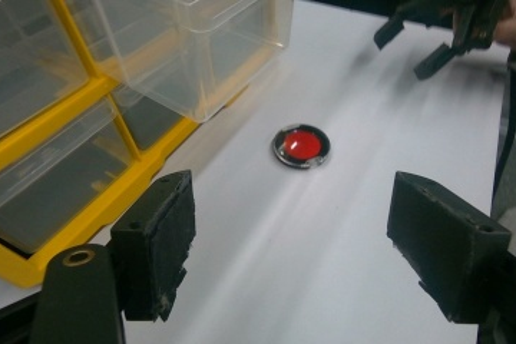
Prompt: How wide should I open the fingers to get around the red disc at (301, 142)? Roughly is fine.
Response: Approximately 4 cm.

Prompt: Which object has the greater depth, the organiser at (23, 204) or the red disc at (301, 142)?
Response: The red disc is deeper.

